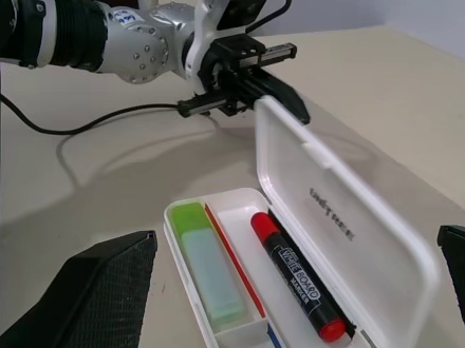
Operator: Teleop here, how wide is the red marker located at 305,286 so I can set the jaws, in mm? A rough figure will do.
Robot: around 20 millimeters
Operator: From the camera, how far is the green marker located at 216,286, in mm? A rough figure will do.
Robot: around 297 millimeters
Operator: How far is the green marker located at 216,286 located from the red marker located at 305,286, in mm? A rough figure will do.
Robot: around 64 millimeters
